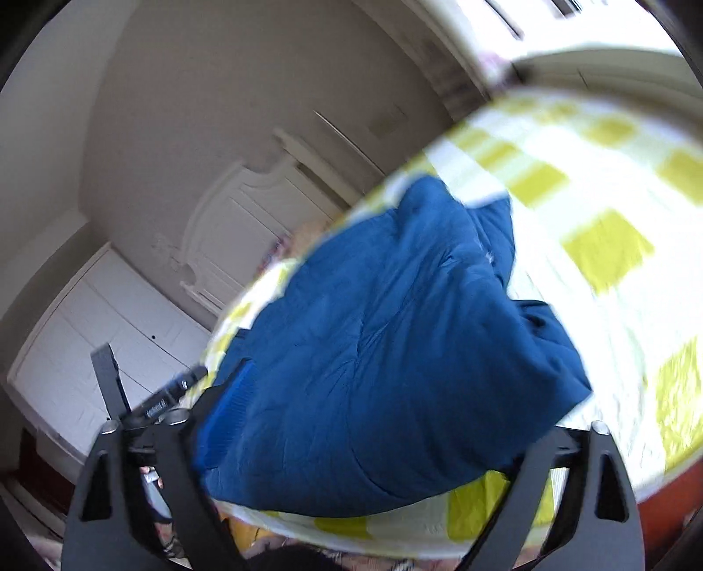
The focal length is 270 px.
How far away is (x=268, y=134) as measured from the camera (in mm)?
1151

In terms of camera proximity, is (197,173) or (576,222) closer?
(576,222)

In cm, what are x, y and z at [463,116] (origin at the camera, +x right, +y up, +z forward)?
(37.8, 60.7, 74.5)

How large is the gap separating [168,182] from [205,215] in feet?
1.29

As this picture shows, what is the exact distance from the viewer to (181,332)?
2.16 metres

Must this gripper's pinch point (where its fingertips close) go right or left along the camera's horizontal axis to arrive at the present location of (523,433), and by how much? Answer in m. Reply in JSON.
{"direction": "right", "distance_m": 0.045}

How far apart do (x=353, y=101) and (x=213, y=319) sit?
2050mm

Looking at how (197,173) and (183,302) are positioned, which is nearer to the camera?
(197,173)

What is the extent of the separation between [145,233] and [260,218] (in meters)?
1.17

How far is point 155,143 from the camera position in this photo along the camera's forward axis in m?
1.20

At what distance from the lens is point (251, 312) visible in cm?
65.6

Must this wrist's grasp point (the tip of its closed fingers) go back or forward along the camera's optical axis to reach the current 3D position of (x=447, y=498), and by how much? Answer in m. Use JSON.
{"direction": "back", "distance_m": 0.026}

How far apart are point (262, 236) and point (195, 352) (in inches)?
56.63

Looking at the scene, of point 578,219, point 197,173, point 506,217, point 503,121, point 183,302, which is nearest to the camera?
point 578,219

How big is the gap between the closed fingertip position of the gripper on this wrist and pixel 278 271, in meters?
0.66

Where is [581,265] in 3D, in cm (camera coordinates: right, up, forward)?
(14.8, 1.7, 13.2)

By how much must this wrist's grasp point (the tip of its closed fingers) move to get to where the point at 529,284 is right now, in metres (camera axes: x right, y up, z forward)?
(0.118, 0.041, 0.029)

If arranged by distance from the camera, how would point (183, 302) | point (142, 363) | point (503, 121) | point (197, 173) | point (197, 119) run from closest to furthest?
point (503, 121) → point (197, 119) → point (197, 173) → point (142, 363) → point (183, 302)

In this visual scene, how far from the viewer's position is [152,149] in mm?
1222

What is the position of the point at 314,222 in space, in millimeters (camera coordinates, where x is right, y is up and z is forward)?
(-201, 358, 1368)

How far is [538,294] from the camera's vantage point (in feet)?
0.48

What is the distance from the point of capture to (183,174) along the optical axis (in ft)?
4.38

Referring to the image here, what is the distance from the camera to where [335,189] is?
50.06 inches

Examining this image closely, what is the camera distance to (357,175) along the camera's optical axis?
1.24m

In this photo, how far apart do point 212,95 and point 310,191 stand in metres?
0.80

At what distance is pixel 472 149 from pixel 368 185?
97.9cm

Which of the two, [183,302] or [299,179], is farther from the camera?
[183,302]
